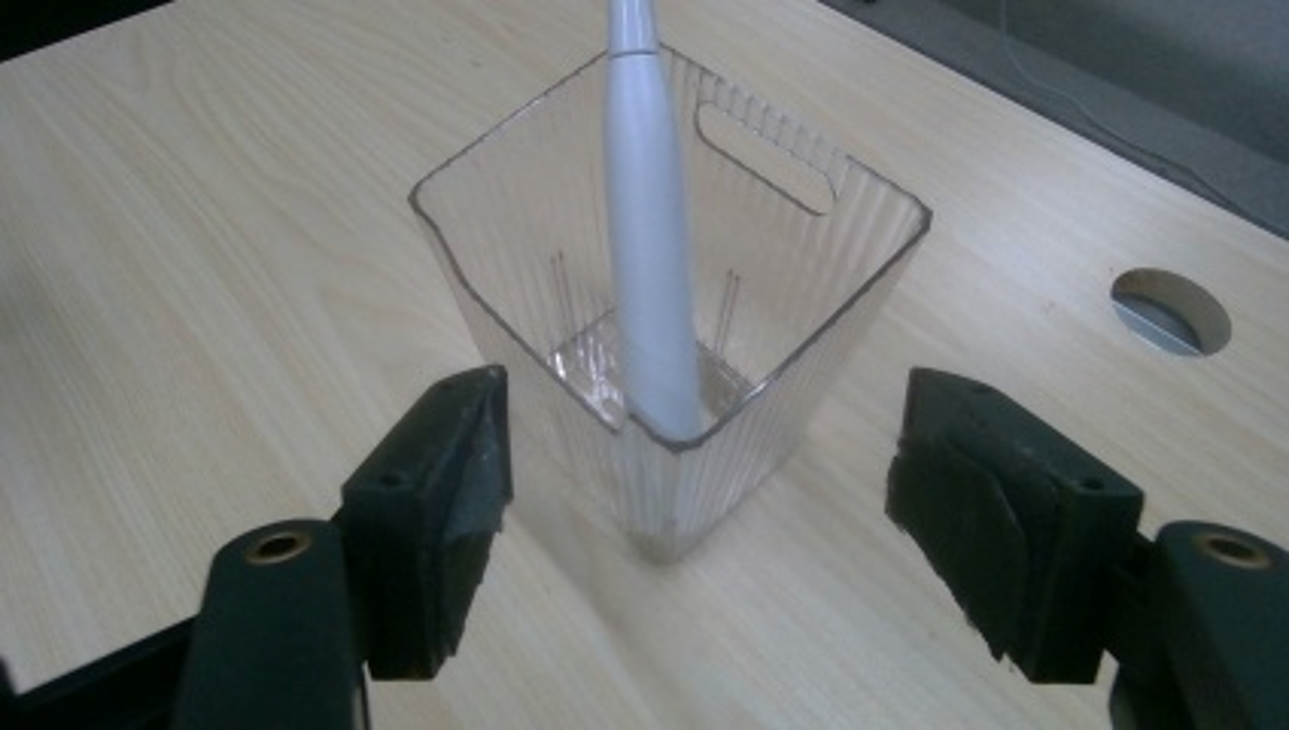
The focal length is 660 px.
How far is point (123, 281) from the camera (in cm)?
29.2
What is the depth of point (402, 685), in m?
0.210
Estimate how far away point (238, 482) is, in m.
0.244
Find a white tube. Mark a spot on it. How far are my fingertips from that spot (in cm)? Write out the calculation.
Where the fingertips would meet: at (695, 415), depth ≈ 11.2 cm
White tube: at (642, 144), depth ≈ 18.0 cm
Ahead = object depth - fingertip depth = 18.0 - 11.2 = 6.8 cm
Right of the fingertips ≈ -0.9 cm
Down from the fingertips ≈ -6.9 cm
Distance = √(ahead² + right² + down²) = √(6.8² + (-0.9)² + (-6.9)²) = 9.7 cm
